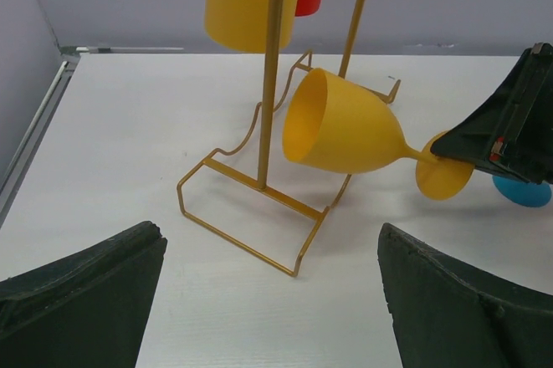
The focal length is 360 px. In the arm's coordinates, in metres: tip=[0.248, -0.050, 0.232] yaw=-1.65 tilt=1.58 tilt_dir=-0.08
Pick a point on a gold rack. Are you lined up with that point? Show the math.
Gold rack: pixel (266, 107)
Where the gripper would land, going straight down: (263, 366)
Error right in the image ≈ -0.006 m
Error up in the image ≈ 0.165 m
Image right, in the arm's axes = (cos(yaw), sin(yaw)) = (cos(-1.65), sin(-1.65)) = (-0.079, -0.997)
Image up, in the arm's axes = (-sin(yaw), cos(yaw)) = (0.997, -0.079)
Move = error right × image right + error up × image up = -0.006 × (-0.079, -0.997) + 0.165 × (0.997, -0.079) = (0.165, -0.007) m
Goal = tip + move = (0.248, -0.050) + (0.165, -0.007) = (0.413, -0.057) m
Distance to move = √(0.165² + (-0.007)²) = 0.165 m
Lined up (within 0.02 m)? 0.165 ≥ 0.02, so no
